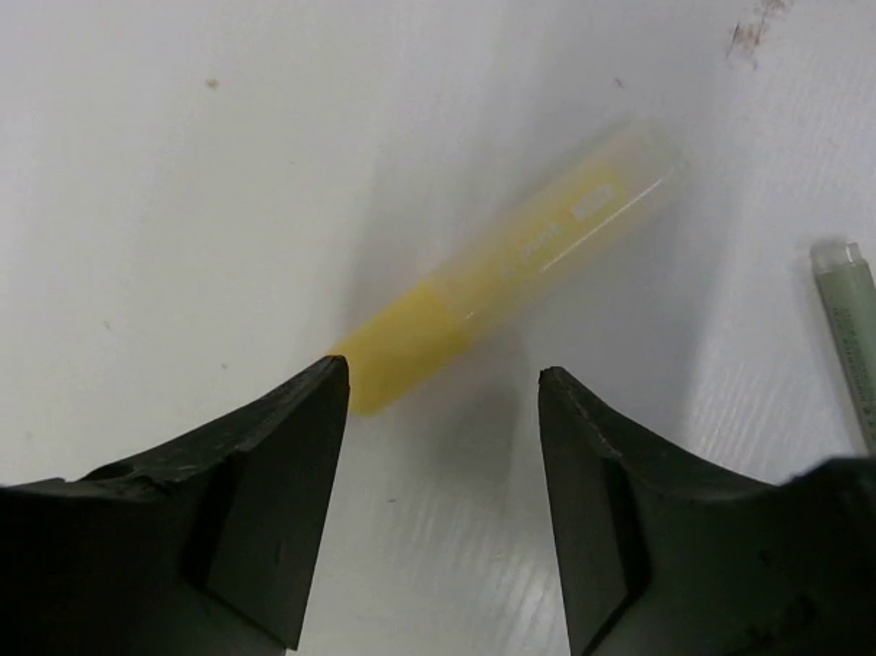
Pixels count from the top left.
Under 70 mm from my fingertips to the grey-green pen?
no

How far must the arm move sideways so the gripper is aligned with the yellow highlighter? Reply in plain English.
19 mm right, roughly.

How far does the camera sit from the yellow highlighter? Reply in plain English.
The yellow highlighter sits about 171 mm away.

